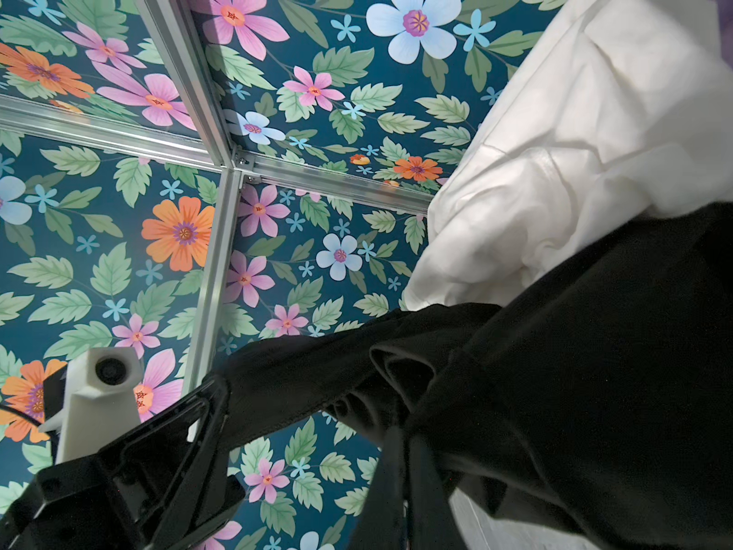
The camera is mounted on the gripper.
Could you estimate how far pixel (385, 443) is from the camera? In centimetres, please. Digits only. 8.3
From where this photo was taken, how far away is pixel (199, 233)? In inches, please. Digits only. 22.0
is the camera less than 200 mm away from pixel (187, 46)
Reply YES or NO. NO
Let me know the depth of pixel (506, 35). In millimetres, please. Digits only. 259
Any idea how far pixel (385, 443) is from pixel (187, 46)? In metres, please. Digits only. 0.367
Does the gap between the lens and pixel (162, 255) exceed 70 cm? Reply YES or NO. NO
